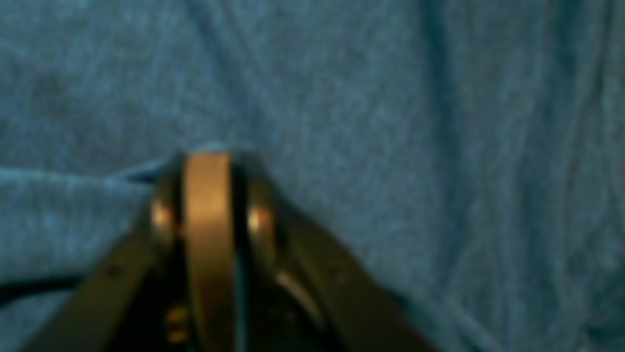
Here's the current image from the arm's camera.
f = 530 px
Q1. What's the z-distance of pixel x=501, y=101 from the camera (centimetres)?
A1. That's 20.6 centimetres.

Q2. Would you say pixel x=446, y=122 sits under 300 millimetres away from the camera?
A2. Yes.

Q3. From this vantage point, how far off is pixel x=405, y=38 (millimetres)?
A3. It's roughly 201 millimetres from the lens.

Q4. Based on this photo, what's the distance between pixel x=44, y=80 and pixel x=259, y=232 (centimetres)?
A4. approx 11.1 centimetres

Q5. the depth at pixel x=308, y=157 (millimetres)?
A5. 182 millimetres.

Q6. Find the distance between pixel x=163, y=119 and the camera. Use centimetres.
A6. 17.1 centimetres.

